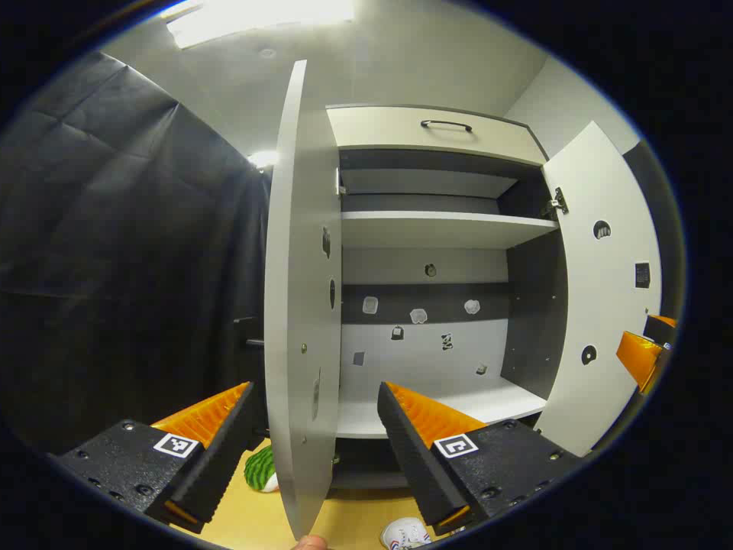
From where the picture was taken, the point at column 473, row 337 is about 62 centimeters away.
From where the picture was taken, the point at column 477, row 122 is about 46 centimeters away.
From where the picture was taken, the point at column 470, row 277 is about 66 centimeters away.
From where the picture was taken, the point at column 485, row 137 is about 44 centimeters away.
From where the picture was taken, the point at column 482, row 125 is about 46 centimeters away.
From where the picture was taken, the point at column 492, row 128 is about 45 centimeters away.
